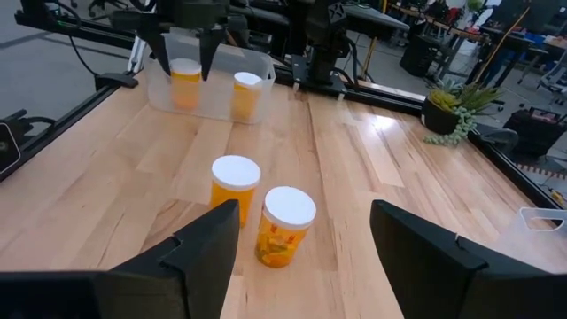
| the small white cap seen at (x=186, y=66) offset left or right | Left by 15.4 cm. |
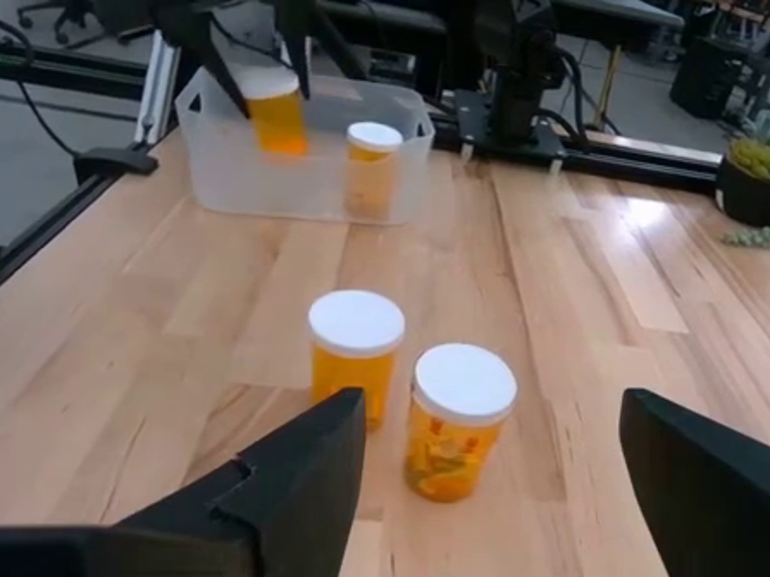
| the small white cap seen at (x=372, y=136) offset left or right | Left by 7.1 cm. |
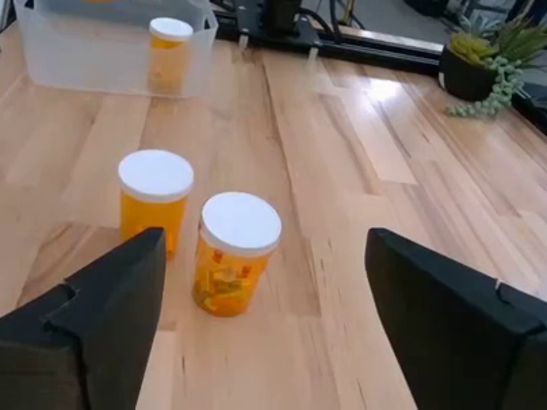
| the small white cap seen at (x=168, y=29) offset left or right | Left by 7.4 cm. |
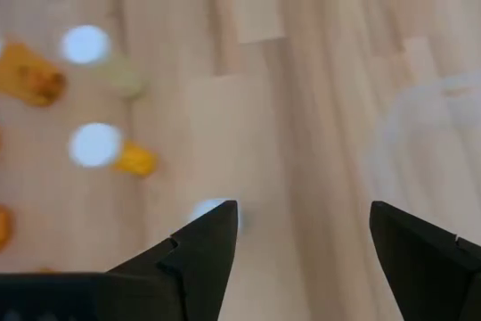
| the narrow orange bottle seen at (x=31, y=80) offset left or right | Left by 19.8 cm. |
